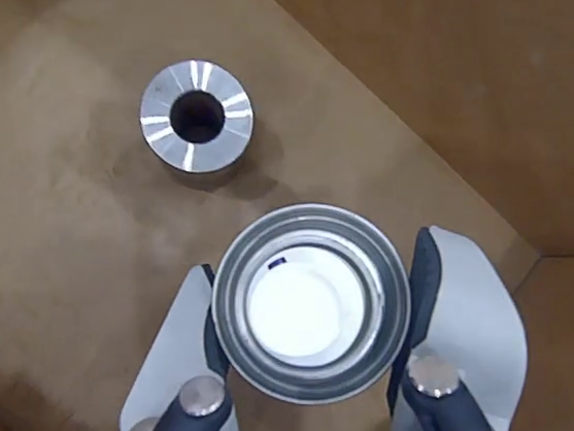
The span of the metal cylinder at x=198, y=117 from edge to edge is 0.04 metres.
In camera coordinates, the metal cylinder at x=198, y=117 has a depth of 0.19 metres.
The segment joining the metal cylinder at x=198, y=117 and the round can at x=312, y=298 has a length of 0.11 metres.
